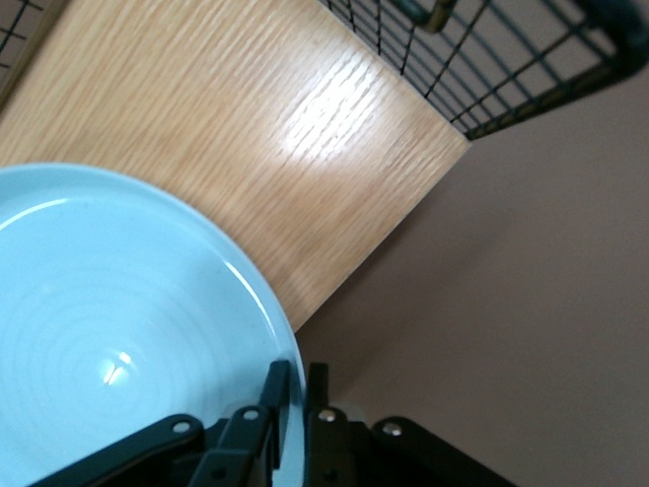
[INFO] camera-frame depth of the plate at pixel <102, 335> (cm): 15.7
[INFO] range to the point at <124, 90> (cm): 14.7
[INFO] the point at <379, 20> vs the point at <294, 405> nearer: point at <294, 405>
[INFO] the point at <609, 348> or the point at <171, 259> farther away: point at <609, 348>
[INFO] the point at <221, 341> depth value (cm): 15.4
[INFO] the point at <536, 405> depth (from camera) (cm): 31.6
